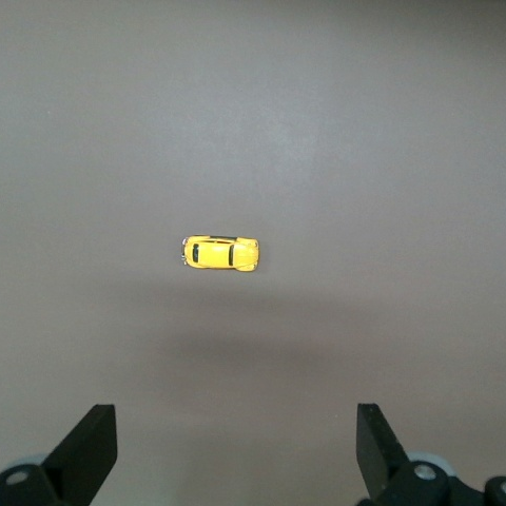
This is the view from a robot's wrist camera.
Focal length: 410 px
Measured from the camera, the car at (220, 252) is 56.4 cm away.
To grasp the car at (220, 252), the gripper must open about 4.4 cm.
